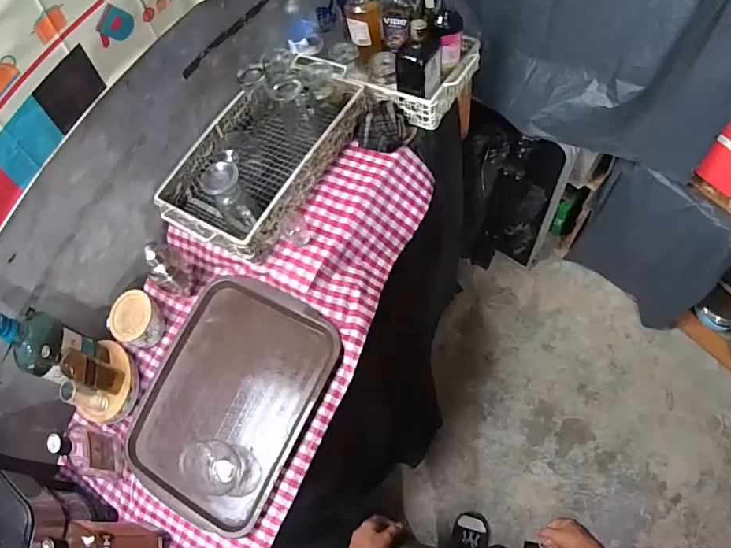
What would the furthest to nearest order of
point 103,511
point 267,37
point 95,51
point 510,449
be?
point 510,449
point 267,37
point 103,511
point 95,51

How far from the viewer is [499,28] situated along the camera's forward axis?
3.229 ft

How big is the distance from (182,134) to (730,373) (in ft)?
5.749

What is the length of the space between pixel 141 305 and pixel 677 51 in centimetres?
108.8

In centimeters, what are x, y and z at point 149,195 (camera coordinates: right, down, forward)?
(-42.6, -15.4, 87.3)

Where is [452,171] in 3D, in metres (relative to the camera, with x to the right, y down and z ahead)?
(0.200, -0.243, 1.112)

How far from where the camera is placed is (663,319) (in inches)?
53.59

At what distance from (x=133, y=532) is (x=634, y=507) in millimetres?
1322

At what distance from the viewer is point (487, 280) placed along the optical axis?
5.107ft

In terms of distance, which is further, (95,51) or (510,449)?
(510,449)

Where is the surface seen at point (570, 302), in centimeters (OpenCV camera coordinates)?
(65.9, 8.8, 146.7)

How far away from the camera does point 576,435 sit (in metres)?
1.309

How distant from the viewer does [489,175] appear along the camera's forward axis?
119.3cm

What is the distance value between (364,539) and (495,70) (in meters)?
1.032

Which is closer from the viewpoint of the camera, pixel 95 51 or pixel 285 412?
pixel 95 51

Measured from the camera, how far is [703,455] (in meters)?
1.167

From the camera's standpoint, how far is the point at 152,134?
814mm

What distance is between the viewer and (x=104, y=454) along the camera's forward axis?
74.5 cm

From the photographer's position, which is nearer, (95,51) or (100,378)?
(95,51)

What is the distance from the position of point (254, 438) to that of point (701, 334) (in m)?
1.429

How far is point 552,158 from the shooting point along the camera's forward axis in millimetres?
1108

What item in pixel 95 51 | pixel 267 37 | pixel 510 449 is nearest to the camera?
pixel 95 51

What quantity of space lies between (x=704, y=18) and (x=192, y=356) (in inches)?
43.97
